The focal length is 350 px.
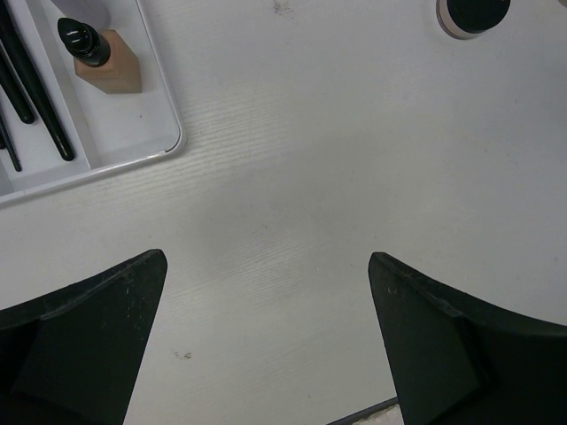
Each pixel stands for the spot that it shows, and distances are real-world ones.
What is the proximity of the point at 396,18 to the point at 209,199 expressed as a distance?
258 mm

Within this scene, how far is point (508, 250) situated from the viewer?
0.40 meters

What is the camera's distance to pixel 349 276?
37.1 centimetres

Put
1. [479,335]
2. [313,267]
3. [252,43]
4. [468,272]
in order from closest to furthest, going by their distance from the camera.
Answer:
1. [479,335]
2. [252,43]
3. [313,267]
4. [468,272]

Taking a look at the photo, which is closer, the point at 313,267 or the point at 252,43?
the point at 252,43

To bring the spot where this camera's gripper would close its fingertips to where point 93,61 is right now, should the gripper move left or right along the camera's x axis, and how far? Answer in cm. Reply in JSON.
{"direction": "left", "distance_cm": 12.1}

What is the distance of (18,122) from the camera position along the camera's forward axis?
29.8 centimetres

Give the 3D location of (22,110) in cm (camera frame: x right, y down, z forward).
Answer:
(-21.7, -9.1, 28.8)

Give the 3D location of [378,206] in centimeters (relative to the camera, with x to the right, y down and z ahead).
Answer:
(10.4, -1.2, 36.5)

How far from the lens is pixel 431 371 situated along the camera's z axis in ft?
0.29

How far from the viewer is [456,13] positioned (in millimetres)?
325

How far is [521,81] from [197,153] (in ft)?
1.16

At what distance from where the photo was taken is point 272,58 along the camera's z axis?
0.33 metres

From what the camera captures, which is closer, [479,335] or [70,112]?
[479,335]

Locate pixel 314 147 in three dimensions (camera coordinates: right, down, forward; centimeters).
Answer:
(3.5, -7.1, 34.6)

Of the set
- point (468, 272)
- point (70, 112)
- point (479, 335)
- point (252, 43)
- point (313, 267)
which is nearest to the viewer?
point (479, 335)

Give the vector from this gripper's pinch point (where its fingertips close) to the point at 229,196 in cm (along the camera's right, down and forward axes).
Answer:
(-4.4, -3.9, 19.0)

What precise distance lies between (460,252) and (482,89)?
0.18 meters

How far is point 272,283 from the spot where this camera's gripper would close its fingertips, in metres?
0.21

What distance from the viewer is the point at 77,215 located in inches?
12.62

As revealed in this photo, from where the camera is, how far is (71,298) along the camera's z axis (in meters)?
0.09

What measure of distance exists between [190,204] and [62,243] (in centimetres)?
12.5

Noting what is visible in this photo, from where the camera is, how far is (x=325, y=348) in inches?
14.90

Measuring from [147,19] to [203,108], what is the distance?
8.9 cm

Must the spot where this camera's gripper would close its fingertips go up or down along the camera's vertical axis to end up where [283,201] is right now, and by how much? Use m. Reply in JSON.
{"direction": "up", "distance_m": 0.034}

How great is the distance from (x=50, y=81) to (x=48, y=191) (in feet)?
0.32
